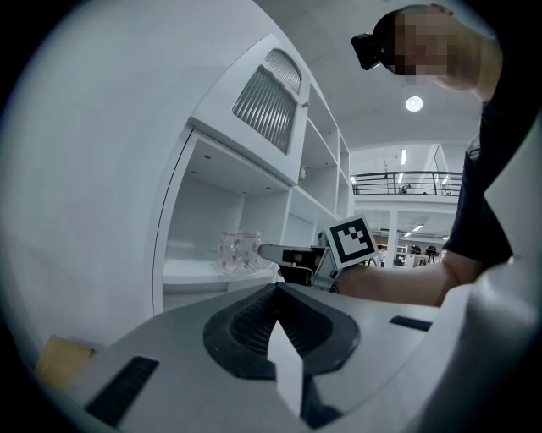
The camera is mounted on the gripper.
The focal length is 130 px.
> So how far is the cup near (x=237, y=251) from the shelf board near (x=190, y=269)?
Roughly 3.9 inches.
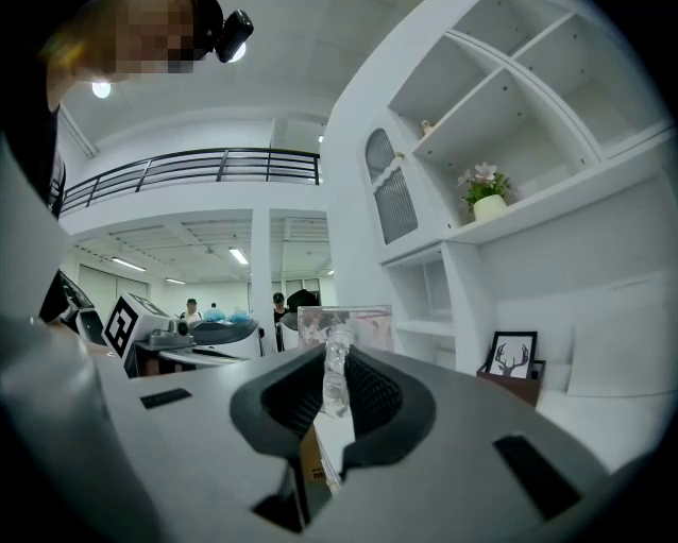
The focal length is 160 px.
> So how far is the spot at (x=241, y=208) from the spot at (x=462, y=232)?
Roughly 86.8 inches.
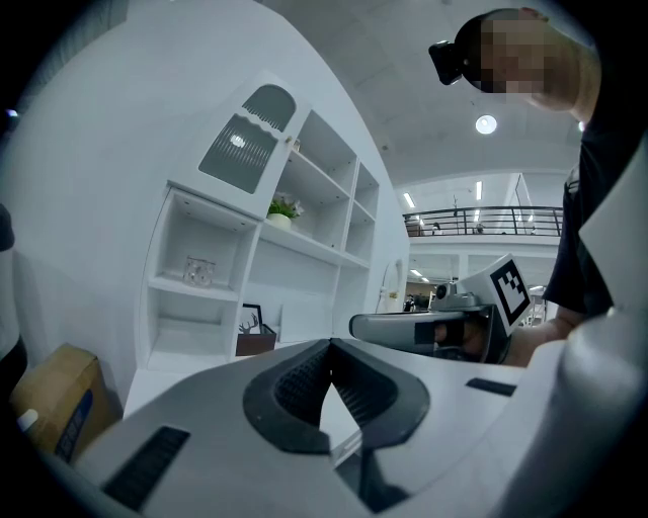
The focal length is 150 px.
> So how far is the spot at (x=359, y=190) from the cup near (x=198, y=271)?
Roughly 44.4 inches.
